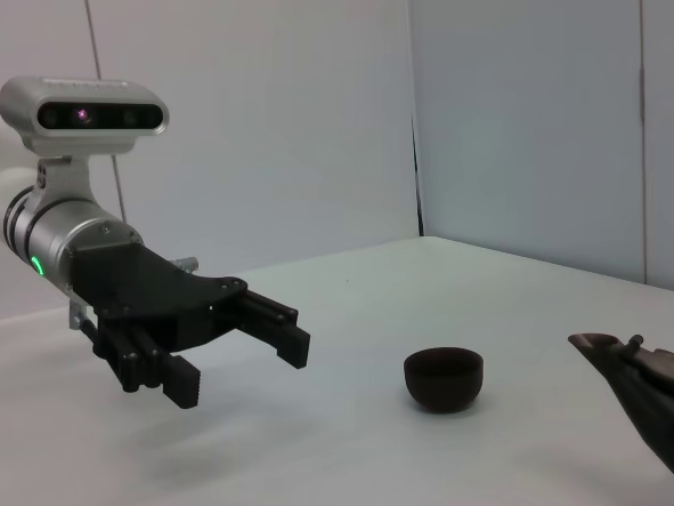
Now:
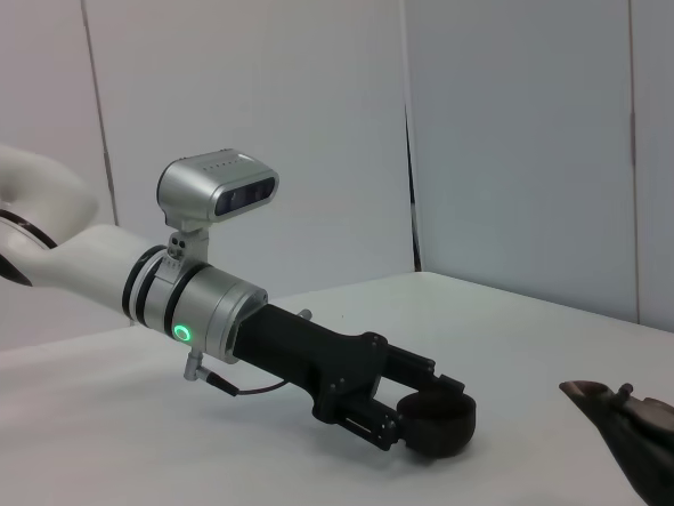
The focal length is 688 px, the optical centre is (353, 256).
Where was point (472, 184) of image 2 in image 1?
[477, 146]
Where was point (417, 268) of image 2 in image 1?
[421, 233]
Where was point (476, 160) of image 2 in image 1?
[481, 121]
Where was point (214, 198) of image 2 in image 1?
moved
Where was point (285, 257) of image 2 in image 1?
[289, 222]
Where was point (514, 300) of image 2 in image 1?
[520, 263]
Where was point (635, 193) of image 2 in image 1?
[644, 151]
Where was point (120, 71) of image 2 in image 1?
[118, 32]
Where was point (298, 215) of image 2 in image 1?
[301, 180]
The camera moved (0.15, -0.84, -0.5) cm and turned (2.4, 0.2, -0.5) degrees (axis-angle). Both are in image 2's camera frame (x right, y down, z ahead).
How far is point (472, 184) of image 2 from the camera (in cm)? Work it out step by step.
Match in image 1: (477, 146)
Lens distortion: small
Without the rotation = (477, 146) rotated by (-2.4, -0.2, 0.5) degrees = (475, 177)
Shift in y = 177 - 184 = -7 px, too small to triangulate
Depth by eye ≈ 85.8 cm
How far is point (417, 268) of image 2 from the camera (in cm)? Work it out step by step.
Match in image 1: (421, 233)
Lens distortion: small
Without the rotation = (421, 233) rotated by (-2.4, -0.2, 0.5) degrees = (419, 262)
Shift in y = 262 - 268 = -6 px, too small to triangulate
Depth by eye ≈ 99.4 cm
